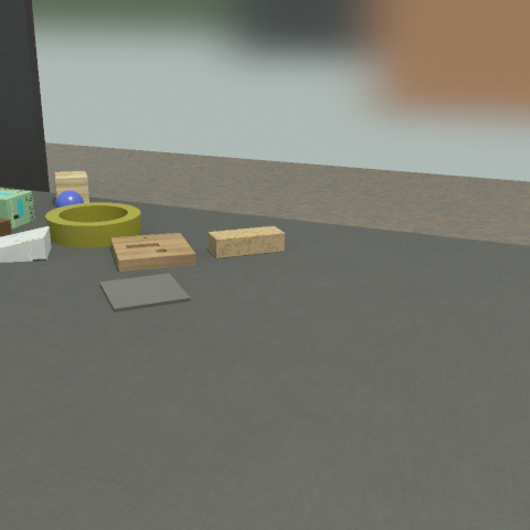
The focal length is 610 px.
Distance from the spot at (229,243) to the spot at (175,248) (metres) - 0.055m
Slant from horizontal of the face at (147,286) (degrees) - 0°
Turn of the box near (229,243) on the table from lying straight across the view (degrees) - 22°
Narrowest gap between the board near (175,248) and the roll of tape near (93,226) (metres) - 0.010m
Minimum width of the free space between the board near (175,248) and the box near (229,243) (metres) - 0.023m
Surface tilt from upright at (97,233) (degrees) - 0°
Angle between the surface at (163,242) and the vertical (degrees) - 89°
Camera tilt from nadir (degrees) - 71°
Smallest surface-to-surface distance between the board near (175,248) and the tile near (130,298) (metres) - 0.024m
